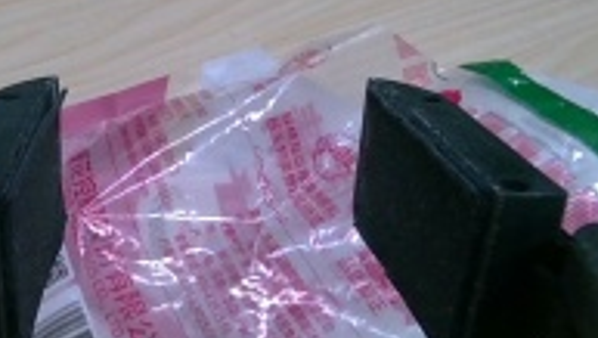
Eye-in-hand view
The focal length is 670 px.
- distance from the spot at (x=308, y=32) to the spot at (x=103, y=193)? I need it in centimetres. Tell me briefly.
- 16 cm
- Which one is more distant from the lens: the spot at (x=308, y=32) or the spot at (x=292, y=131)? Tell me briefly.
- The spot at (x=308, y=32) is the farther one.
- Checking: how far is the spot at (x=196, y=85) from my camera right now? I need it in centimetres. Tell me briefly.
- About 29 cm.
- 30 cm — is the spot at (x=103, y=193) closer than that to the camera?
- yes
